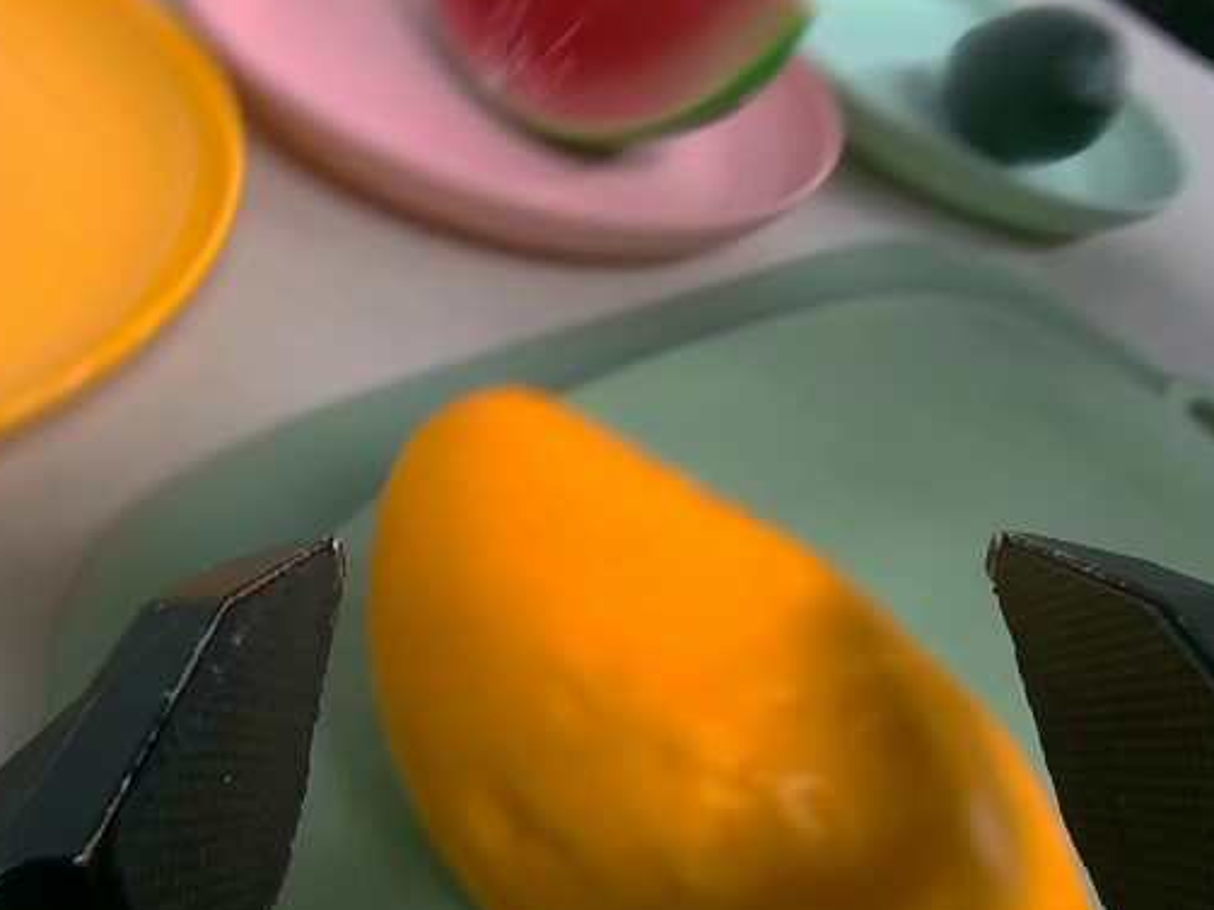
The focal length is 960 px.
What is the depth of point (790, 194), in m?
0.272
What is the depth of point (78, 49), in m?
0.224
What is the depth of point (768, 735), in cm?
9.8
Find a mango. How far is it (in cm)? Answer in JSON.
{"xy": [708, 744], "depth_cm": 9.5}
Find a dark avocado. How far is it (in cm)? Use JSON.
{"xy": [1039, 85], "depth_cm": 33.3}
